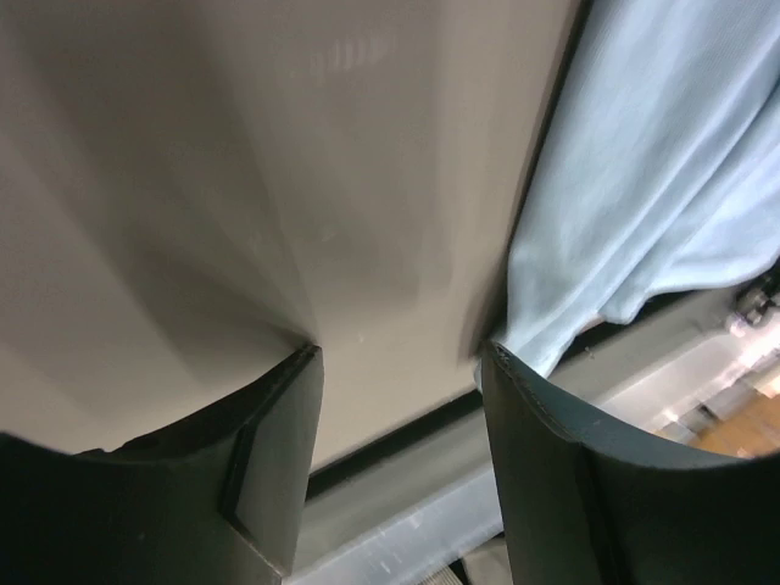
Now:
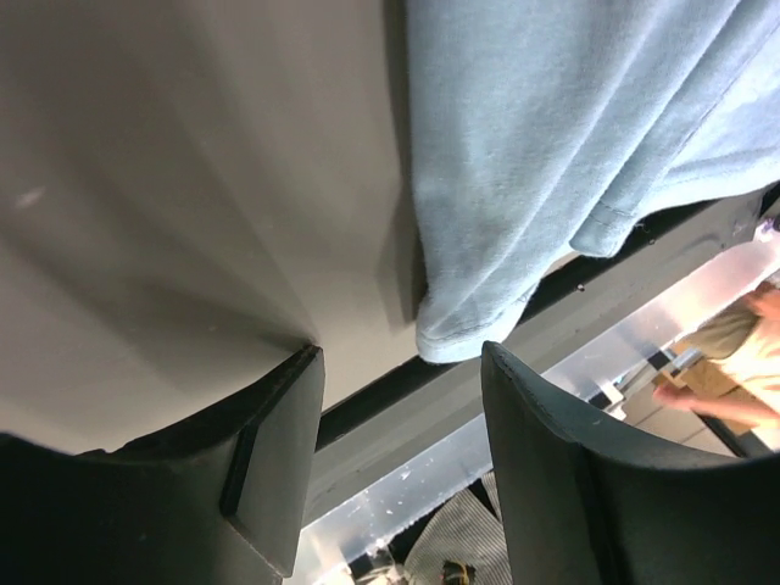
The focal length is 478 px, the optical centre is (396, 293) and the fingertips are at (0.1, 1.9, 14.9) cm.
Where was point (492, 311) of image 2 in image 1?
[543, 354]
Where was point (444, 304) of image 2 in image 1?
[515, 341]
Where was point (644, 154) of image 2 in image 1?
[659, 248]
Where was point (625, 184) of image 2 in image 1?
[644, 269]
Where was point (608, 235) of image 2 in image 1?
[627, 306]
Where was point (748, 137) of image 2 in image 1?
[728, 244]
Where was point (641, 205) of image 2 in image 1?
[652, 286]
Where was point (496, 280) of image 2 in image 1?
[552, 328]
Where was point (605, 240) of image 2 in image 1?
[624, 310]
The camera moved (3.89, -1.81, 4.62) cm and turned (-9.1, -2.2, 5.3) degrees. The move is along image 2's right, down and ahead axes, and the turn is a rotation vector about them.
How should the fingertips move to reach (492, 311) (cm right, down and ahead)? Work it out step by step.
Match in image 1: (543, 354)
Lens distortion: small
Corrected for the turn = (543, 354) rotated by (9.1, 2.2, -5.3) degrees = (564, 263)
Parallax in x = 564 − 492 = 72 px
Pixels from centre = 564 − 396 = 168 px
Depth = (focal length × move right − pixels from centre × move ahead) / parallax = (478 × 3.89 − 168 × 4.62) / 72 = (1859.42 − 776.16) / 72 = 1083.26 / 72 = 15.0 cm
Right of the camera = (x − centre x) × depth / focal length = (492 − 396) × 15.0 / 478 = 3.0 cm
Down from the camera = (y − centre y) × depth / focal length = (311 − 293) × 15.0 / 478 = 0.6 cm
Offset = (right, down, depth) − fingertips = (3.0, 0.6, 15.0) − (0.1, 1.9, 14.9) = (2.9, -1.3, 0.1) cm
Is that point where the fingertips would close? maybe
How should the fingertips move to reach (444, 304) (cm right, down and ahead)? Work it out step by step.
Match in image 1: (515, 341)
Lens distortion: small
Corrected for the turn = (515, 341) rotated by (9.1, 2.2, -5.3) degrees = (535, 253)
Parallax in x = 535 − 444 = 91 px
Pixels from centre = 535 − 396 = 139 px
Depth = (focal length × move right − pixels from centre × move ahead) / parallax = (478 × 3.89 − 139 × 4.62) / 91 = (1859.42 − 642.18) / 91 = 1217.24 / 91 = 13.4 cm
Right of the camera = (x − centre x) × depth / focal length = (444 − 396) × 13.4 / 478 = 1.3 cm
Down from the camera = (y − centre y) × depth / focal length = (304 − 293) × 13.4 / 478 = 0.3 cm
Offset = (right, down, depth) − fingertips = (1.3, 0.3, 13.4) − (0.1, 1.9, 14.9) = (1.2, -1.6, -1.5) cm
Is that point where the fingertips would close? no
